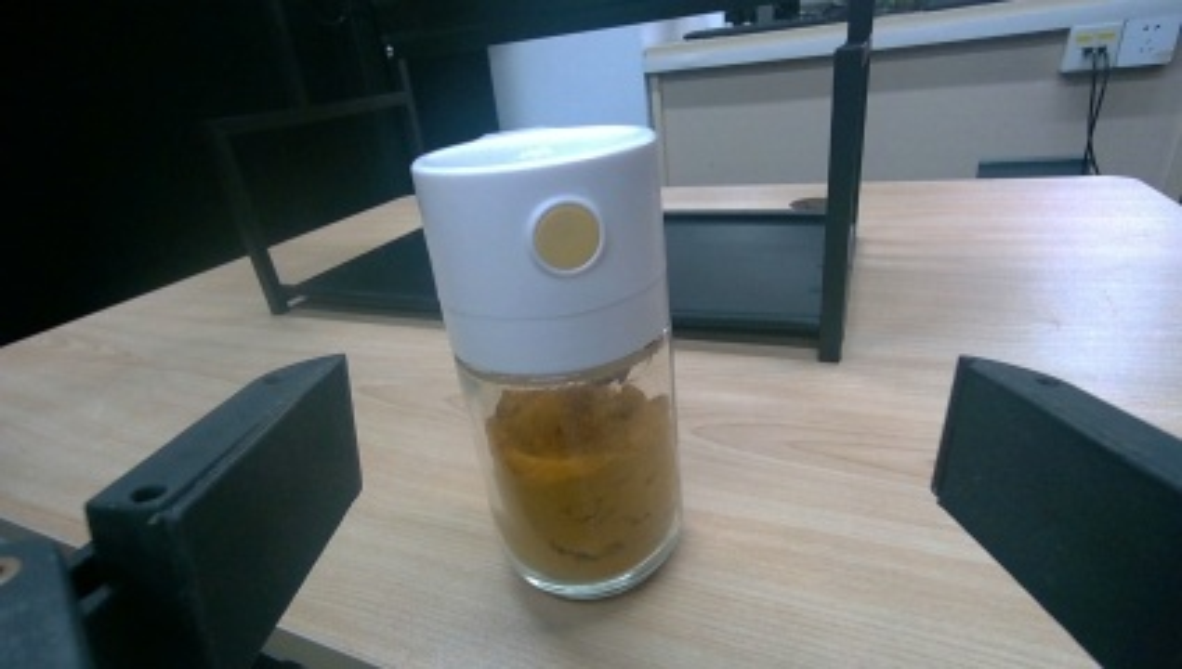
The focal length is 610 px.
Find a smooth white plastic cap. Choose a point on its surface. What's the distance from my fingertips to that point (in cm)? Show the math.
Where the fingertips would meet: pixel (638, 381), depth: about 11.2 cm
Smooth white plastic cap: pixel (539, 199), depth: about 12.7 cm
Ahead = object depth - fingertip depth = 12.7 - 11.2 = 1.5 cm
Right of the fingertips: about -1.9 cm
Down from the fingertips: about -3.7 cm
Straight-line distance = sqrt(ahead^2 + right^2 + down^2) = sqrt(1.5^2 + (-1.9)^2 + (-3.7)^2) = 4.4 cm
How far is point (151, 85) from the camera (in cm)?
118.5
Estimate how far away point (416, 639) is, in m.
0.180
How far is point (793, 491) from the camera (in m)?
0.219
